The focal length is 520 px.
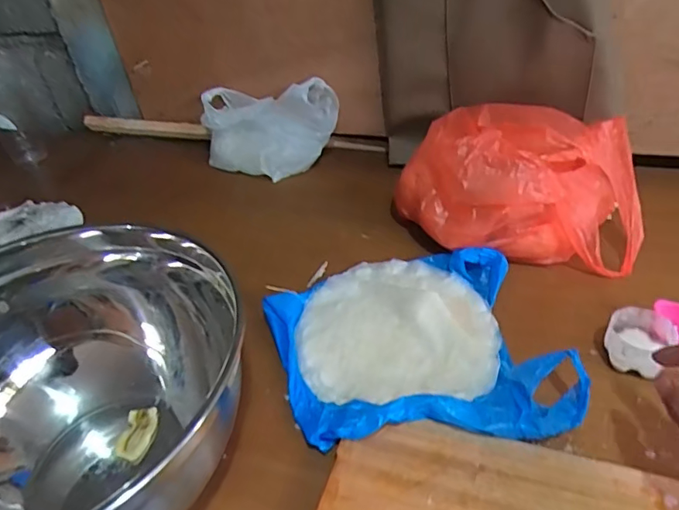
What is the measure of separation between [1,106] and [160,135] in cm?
32.3

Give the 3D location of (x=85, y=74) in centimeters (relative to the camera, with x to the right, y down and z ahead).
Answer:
(-48.5, -34.5, 99.0)

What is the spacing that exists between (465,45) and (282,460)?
21.97 inches

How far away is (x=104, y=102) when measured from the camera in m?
1.020

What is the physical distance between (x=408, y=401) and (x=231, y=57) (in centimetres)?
67.2

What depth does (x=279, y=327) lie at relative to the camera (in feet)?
1.838

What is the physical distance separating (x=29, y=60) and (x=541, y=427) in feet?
3.978

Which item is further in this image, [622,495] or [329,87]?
[329,87]

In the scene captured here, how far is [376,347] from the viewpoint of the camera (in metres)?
0.533

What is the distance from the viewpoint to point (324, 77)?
814mm

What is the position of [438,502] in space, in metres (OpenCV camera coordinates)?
(0.077, 0.191, 0.400)

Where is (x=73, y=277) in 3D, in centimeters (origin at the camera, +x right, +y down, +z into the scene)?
(-26.3, 2.3, 51.2)

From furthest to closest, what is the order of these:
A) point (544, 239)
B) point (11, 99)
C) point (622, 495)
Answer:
point (11, 99) > point (544, 239) > point (622, 495)

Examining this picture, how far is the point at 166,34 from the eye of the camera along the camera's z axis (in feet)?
2.823

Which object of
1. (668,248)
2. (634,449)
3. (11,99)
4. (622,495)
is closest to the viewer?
(622,495)

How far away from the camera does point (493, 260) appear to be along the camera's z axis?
1.992 feet

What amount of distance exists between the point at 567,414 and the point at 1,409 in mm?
480

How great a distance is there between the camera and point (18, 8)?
1.055 metres

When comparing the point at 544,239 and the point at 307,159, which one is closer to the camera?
the point at 544,239

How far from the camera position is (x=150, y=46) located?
89.5cm

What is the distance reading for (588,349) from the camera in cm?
52.2

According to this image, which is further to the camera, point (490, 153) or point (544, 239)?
point (544, 239)

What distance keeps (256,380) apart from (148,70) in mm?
646
